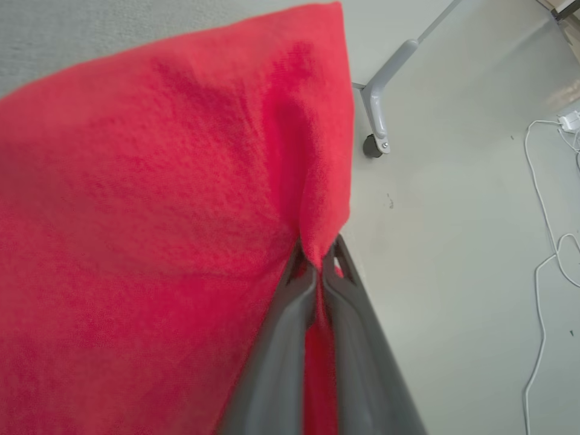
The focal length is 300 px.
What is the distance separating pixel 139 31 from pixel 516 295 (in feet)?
3.79

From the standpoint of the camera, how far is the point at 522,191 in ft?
3.74

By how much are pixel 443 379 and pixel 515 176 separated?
915mm

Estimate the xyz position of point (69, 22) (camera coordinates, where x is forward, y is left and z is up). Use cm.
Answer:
(19.0, 14.0, 12.4)

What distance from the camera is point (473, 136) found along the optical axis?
1.10 meters

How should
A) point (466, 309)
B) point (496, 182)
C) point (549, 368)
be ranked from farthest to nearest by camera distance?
point (496, 182), point (549, 368), point (466, 309)

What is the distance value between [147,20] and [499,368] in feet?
3.43

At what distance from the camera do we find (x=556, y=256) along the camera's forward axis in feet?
3.61

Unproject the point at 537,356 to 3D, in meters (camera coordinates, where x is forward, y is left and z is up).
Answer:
(0.856, -0.764, -0.431)

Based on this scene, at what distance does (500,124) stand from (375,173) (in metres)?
0.88

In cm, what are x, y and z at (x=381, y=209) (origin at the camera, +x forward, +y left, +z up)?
(75.9, -23.8, 1.9)

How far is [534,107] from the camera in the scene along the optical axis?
149.3cm

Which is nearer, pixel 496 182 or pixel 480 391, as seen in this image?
pixel 480 391

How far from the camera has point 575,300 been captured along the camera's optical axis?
106.1 cm

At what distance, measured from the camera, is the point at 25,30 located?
0.17 metres

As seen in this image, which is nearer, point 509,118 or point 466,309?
point 466,309

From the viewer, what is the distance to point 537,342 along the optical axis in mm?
876

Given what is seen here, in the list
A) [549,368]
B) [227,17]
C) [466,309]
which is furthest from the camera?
[549,368]

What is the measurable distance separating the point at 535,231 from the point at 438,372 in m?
0.79

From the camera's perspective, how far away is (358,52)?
2.342 feet

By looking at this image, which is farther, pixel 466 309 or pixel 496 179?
pixel 496 179

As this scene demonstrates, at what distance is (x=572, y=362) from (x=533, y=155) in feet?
2.93

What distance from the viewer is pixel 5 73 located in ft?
0.53
